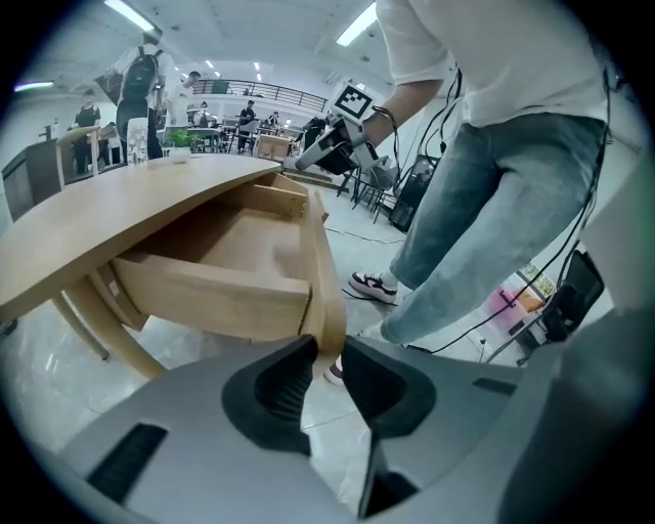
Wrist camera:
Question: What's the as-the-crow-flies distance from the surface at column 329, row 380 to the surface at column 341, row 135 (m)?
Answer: ~0.641 metres

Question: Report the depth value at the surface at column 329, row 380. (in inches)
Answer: ~16.2 inches

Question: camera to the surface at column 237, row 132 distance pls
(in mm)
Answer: ~2601 millimetres

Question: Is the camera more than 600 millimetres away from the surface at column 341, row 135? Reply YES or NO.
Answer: NO

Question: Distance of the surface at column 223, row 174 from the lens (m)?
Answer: ~0.250 metres

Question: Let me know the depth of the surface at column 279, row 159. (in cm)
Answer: ~294.7 centimetres

